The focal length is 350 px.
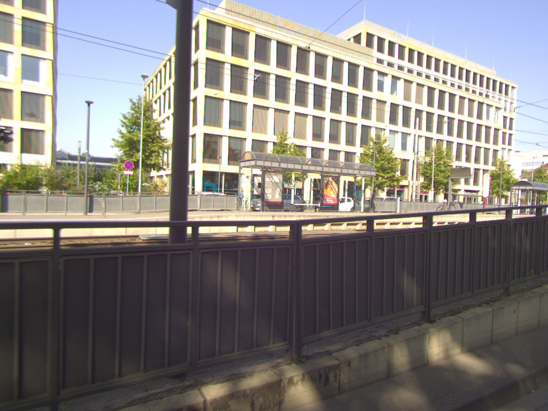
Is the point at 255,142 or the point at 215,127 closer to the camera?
the point at 215,127

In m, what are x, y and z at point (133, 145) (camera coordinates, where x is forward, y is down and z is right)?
(25.14, -4.13, -10.09)

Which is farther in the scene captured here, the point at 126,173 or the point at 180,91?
the point at 126,173

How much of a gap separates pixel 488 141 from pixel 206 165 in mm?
53781

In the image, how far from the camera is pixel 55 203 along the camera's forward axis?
14.4 m

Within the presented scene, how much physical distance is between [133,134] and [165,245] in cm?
1782

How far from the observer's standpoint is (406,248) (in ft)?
10.1

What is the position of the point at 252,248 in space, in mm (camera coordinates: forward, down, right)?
(6009, 705, -366)

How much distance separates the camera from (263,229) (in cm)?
1316

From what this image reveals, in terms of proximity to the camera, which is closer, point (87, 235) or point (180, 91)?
point (180, 91)

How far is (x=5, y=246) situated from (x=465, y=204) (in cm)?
3109

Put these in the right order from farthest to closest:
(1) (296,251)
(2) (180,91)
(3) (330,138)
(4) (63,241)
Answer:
1. (3) (330,138)
2. (4) (63,241)
3. (1) (296,251)
4. (2) (180,91)

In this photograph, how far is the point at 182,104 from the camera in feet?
6.78

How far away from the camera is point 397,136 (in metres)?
51.1

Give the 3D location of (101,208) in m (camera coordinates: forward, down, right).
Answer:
(15.34, 0.11, -7.58)

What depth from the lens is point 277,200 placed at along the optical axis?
19.9m

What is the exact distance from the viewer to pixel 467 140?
60.1 meters

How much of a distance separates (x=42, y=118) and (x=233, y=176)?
21.7 metres

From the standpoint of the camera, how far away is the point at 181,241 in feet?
33.8

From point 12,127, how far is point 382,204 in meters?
37.7

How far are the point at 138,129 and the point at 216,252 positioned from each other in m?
22.5

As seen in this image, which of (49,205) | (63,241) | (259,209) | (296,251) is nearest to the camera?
(296,251)

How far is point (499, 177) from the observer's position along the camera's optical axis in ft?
172
